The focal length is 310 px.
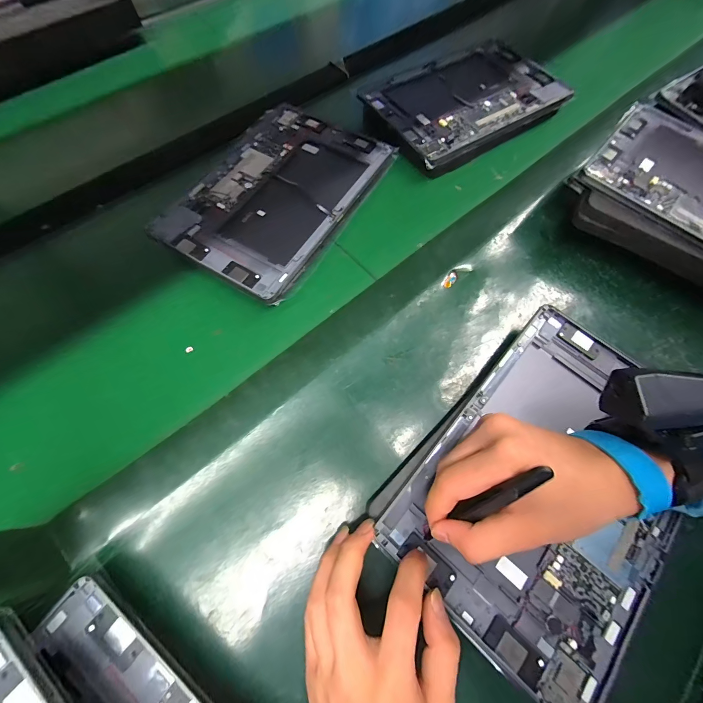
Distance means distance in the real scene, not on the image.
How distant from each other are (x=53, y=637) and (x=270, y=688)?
0.142 meters

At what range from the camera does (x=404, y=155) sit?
416mm

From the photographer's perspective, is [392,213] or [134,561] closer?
[134,561]

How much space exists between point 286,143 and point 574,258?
0.367 metres

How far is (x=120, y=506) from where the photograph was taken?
0.802 feet

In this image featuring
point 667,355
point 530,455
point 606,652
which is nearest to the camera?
point 530,455

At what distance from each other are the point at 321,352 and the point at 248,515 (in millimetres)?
149

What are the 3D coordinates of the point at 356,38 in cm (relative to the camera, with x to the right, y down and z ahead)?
(2.2, -132.2, 131.8)

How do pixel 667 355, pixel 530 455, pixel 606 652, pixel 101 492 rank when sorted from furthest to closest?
pixel 667 355 → pixel 101 492 → pixel 606 652 → pixel 530 455

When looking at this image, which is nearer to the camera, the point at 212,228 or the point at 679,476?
the point at 679,476

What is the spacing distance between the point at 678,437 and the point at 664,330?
225 millimetres

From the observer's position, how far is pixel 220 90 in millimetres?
1068

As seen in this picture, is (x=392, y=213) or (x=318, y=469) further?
(x=392, y=213)

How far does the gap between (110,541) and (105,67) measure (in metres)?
0.714

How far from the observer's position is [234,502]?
0.253 meters

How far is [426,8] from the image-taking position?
118.6 cm

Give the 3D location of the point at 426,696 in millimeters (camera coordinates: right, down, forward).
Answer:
(43, 197, 178)

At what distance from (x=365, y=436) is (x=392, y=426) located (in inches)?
1.04

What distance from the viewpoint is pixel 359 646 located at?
17.6cm

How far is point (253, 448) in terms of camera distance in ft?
0.868

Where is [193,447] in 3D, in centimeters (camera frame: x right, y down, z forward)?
(-13.7, 8.2, 26.9)

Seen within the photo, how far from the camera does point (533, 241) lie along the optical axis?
14.16 inches

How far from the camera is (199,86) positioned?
0.960 metres
